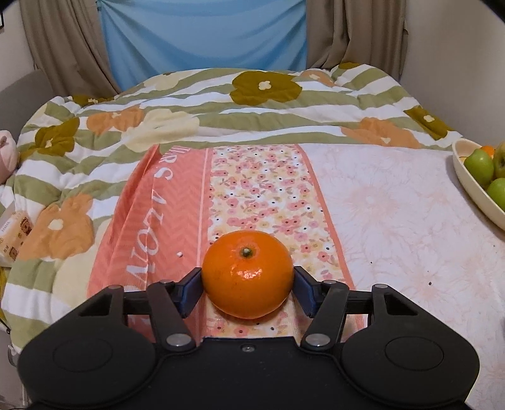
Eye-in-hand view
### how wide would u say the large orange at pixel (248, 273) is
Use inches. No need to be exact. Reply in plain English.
The physical width of the large orange at pixel (248, 273) comes out to 2 inches.

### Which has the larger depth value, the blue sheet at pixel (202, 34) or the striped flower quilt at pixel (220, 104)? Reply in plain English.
Between the blue sheet at pixel (202, 34) and the striped flower quilt at pixel (220, 104), the object deeper in the scene is the blue sheet.

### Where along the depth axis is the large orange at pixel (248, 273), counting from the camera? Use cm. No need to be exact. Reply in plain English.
The estimated depth of the large orange at pixel (248, 273) from the camera is 13 centimeters.

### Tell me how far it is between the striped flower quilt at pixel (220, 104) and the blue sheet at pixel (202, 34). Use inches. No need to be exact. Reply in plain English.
In the real scene, the striped flower quilt at pixel (220, 104) and the blue sheet at pixel (202, 34) are separated by 28 inches, point to point.

